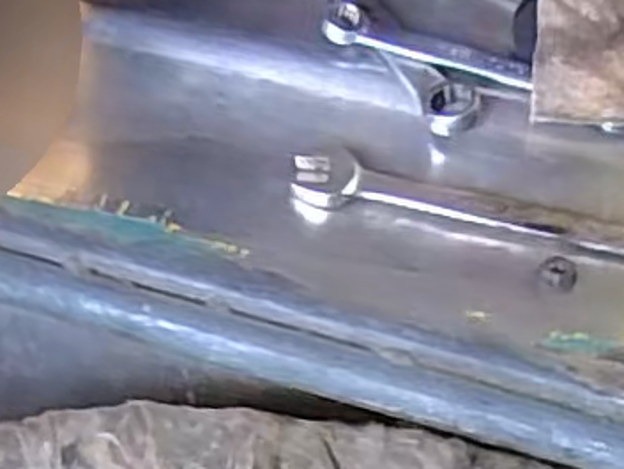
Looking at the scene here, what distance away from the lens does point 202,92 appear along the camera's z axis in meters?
0.406

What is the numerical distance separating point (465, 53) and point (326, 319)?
124 millimetres

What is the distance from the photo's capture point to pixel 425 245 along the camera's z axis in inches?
14.05

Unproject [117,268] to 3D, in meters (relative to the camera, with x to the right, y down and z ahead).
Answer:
(-0.066, 0.011, 0.352)

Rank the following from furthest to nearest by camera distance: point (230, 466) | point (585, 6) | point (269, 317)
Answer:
point (585, 6), point (269, 317), point (230, 466)

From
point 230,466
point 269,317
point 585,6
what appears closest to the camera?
point 230,466

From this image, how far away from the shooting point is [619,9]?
37.3 centimetres

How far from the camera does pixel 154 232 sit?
0.357 metres

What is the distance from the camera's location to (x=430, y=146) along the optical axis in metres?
0.388

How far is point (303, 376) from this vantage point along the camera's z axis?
0.326 meters

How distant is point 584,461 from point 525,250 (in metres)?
0.080

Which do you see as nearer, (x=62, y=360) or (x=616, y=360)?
(x=616, y=360)

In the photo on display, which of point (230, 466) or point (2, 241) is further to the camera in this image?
point (2, 241)

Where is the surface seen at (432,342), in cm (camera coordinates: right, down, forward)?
(3.8, 3.4, 32.1)

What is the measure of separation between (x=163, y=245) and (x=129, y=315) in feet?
0.093

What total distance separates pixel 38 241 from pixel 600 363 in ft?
0.634

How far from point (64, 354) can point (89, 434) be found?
8.3 cm

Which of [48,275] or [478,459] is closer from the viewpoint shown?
[478,459]

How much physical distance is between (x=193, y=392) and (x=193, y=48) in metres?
0.137

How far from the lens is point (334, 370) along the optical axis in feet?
1.051

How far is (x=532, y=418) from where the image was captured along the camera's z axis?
30.4cm

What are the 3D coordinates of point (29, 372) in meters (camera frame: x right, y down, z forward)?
(-0.108, 0.053, 0.398)

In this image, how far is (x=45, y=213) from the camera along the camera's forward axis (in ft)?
1.203
